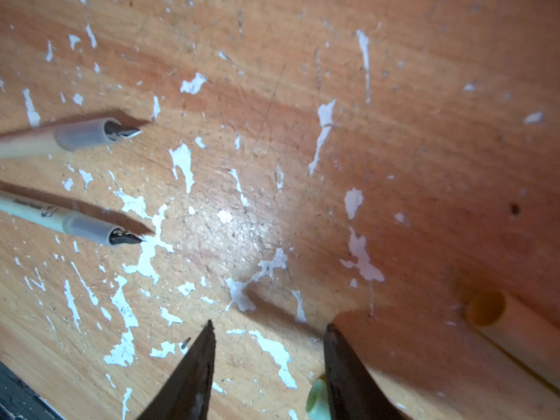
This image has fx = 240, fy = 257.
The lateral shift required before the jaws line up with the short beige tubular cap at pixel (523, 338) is 7.0 cm right.
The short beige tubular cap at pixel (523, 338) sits 6.5 cm from the camera.
